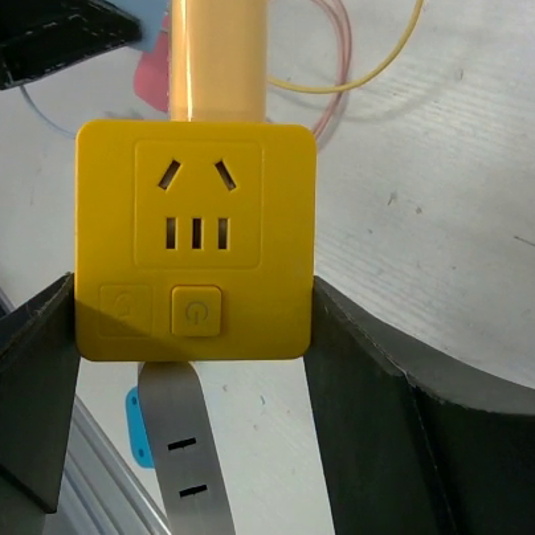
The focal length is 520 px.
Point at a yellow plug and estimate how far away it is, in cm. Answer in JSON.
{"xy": [217, 45], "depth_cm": 13.4}
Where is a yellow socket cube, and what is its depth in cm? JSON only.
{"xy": [195, 240], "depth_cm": 12.6}
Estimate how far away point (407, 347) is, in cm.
9.2
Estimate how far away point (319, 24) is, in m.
0.302
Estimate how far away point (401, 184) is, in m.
0.259
